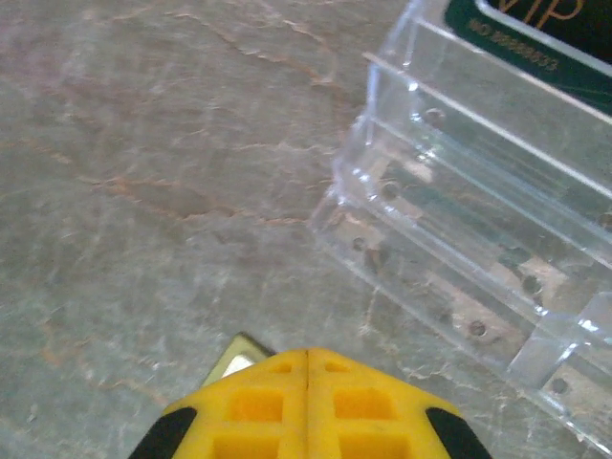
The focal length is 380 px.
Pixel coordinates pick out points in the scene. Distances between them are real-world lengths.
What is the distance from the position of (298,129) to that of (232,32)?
0.067 metres

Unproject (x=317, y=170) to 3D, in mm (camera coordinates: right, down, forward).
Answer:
(4, -27, 180)

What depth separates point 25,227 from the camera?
21.5 centimetres

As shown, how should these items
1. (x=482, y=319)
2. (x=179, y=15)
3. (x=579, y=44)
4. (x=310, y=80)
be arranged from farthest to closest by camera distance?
(x=179, y=15) → (x=310, y=80) → (x=482, y=319) → (x=579, y=44)

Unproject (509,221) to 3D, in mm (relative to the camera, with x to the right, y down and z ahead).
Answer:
(85, -2, 159)

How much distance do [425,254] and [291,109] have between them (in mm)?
95

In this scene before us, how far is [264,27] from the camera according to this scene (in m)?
0.193

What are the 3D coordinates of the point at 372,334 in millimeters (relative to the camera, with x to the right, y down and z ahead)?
(28, 48, 168)

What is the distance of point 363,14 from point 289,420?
0.184m

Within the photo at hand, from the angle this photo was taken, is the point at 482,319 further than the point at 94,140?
No

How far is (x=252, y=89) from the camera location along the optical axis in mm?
191

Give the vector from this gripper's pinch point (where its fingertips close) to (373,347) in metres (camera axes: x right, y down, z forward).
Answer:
(0.028, 0.019, 0.074)

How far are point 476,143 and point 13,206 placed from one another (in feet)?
0.836

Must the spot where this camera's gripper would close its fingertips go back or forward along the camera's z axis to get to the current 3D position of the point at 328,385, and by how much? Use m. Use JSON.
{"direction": "back", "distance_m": 0.023}

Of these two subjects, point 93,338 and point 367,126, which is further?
point 93,338

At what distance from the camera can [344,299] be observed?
172mm

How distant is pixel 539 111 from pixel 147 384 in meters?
0.226

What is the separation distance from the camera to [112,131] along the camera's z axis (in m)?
0.207

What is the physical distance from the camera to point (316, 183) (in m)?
0.179

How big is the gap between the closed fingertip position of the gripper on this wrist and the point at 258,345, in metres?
0.091

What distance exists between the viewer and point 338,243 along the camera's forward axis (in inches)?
6.86

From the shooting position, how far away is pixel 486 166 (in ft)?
0.534

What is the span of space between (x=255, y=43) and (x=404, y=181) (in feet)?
0.345

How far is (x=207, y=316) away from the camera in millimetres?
185

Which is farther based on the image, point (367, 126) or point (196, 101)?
point (196, 101)

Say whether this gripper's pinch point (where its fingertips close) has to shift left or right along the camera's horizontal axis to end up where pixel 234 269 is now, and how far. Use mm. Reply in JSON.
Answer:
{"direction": "left", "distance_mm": 37}

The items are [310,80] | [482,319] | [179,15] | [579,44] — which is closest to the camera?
[579,44]
